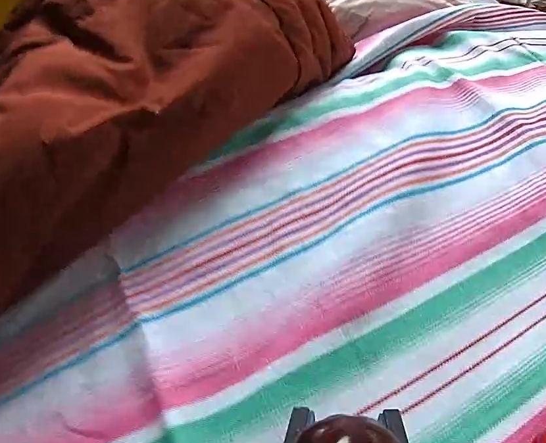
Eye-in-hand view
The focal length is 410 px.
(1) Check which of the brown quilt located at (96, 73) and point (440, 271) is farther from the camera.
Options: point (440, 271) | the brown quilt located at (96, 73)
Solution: the brown quilt located at (96, 73)
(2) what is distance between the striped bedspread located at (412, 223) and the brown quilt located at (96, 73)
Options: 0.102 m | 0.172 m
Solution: 0.172 m
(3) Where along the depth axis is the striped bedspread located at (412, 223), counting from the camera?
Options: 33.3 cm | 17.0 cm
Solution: 17.0 cm
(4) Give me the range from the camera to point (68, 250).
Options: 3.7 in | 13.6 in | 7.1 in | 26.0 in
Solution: 7.1 in
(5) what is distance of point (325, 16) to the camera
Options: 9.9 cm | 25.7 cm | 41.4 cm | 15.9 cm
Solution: 25.7 cm
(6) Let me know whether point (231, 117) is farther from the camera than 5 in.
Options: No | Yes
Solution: Yes
